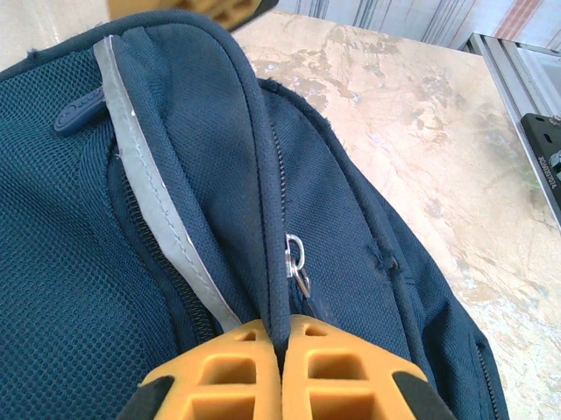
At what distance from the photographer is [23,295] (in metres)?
0.11

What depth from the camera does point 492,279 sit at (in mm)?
268

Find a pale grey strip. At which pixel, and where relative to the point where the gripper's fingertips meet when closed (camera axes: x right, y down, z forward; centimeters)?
(145, 167), offset (-3.9, -4.6, 0.5)

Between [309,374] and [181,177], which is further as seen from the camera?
[181,177]

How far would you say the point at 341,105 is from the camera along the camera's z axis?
14.73 inches

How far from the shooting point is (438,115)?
15.41 inches

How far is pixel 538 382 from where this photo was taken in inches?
8.84

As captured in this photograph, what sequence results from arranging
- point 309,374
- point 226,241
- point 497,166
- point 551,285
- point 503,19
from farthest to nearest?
1. point 503,19
2. point 497,166
3. point 551,285
4. point 226,241
5. point 309,374

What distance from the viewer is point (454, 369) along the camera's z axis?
131 millimetres

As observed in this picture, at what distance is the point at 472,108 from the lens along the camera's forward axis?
16.20 inches

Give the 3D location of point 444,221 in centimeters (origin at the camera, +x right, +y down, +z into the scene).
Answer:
(14.6, 1.2, 29.6)

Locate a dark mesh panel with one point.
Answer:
(61, 262)

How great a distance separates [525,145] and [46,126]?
44.9 centimetres

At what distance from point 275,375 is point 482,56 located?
58.9 centimetres

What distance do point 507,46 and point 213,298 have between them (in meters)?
0.64

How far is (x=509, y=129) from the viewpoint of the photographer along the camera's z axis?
1.300 feet

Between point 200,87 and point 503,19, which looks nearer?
point 200,87

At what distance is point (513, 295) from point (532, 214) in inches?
3.97

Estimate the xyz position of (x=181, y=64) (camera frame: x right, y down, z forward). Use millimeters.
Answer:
(-32, -49, 116)
